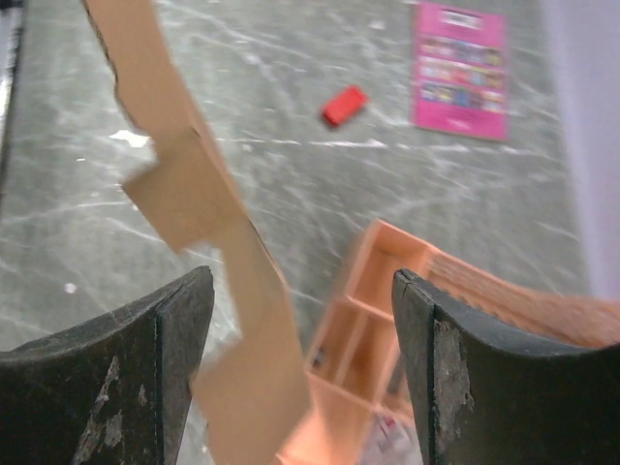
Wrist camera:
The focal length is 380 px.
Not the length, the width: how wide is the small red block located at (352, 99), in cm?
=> Around 3.1 cm
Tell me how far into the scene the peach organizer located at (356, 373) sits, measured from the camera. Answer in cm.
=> Around 41.7 cm
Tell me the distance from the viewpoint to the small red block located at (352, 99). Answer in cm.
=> Around 48.1 cm
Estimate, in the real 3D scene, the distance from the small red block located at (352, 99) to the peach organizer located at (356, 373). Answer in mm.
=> Around 329 mm
